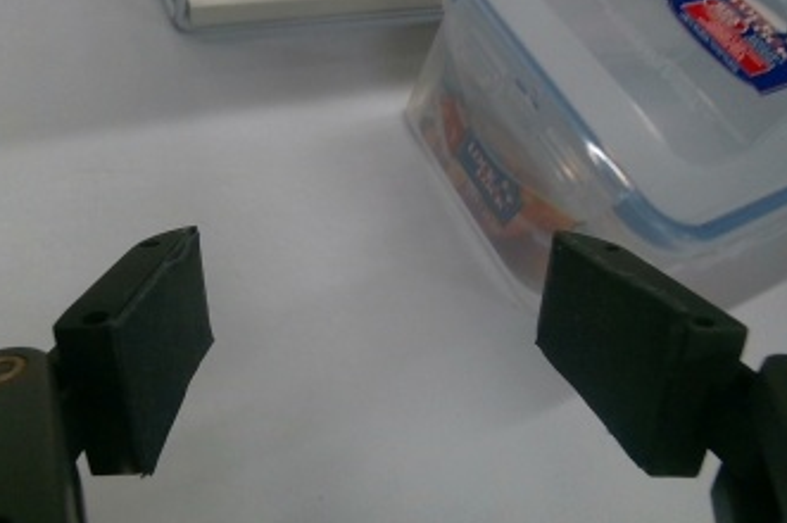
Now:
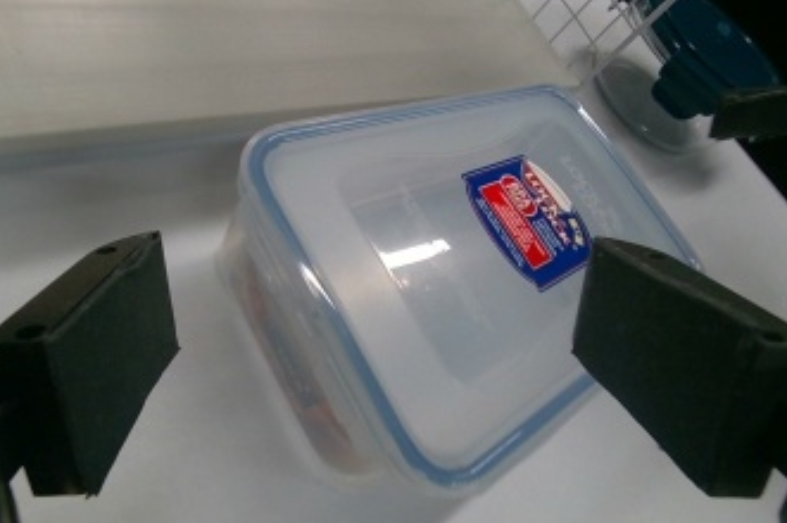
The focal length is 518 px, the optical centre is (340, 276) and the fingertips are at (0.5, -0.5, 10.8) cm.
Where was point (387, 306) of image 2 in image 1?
[601, 87]
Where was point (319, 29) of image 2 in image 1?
out of view
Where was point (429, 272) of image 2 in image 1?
[639, 67]
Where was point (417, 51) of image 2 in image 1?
out of view
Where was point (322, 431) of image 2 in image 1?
[522, 243]
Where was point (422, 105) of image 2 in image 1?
out of view
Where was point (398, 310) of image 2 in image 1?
[614, 91]
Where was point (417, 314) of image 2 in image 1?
[634, 98]
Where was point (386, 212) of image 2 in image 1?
[590, 18]
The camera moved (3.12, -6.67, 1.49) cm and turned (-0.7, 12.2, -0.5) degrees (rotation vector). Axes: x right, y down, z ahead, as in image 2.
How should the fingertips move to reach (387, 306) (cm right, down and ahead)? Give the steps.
Same point in image 1: (601, 87)
Lens distortion: small
Corrected for the turn = (601, 87) rotated by (0.7, -12.2, 0.5) degrees = (477, 96)
Shift in y = 96 - 306 = -210 px
Pixels from centre = 96 - 276 = -180 px
Depth = (focal length * move down - pixels from centre * move ahead) / shift = (518 * (-6.67) - (-180) * 1.49) / (-210) = (-3455.06 - (-268.2)) / (-210) = -3186.86 / (-210) = 15.2 cm
Right of the camera = (x - centre x) * depth / focal length = (387 - 340) * 15.2 / 518 = 1.4 cm
Down from the camera = (y - centre y) * depth / focal length = (306 - 276) * 15.2 / 518 = 0.9 cm
Offset = (right, down, depth) - fingertips = (1.4, 0.9, 15.2) - (0.5, -0.5, 10.8) = (0.9, 1.4, 4.4) cm
Would closing now pinch that exact spot? no
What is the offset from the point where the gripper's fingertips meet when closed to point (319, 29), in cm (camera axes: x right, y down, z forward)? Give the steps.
Same point in image 1: out of view, so can't triangulate
Estimated depth ≈ 28.4 cm
Right of the camera = (x - centre x) * depth / focal length = (319 - 340) * 28.4 / 518 = -1.2 cm
Down from the camera = (y - centre y) * depth / focal length = (29 - 276) * 28.4 / 518 = -13.5 cm
Offset = (right, down, depth) - fingertips = (-1.2, -13.5, 28.4) - (0.5, -0.5, 10.8) = (-1.7, -13.0, 17.6) cm
Would closing now pinch that exact spot? no
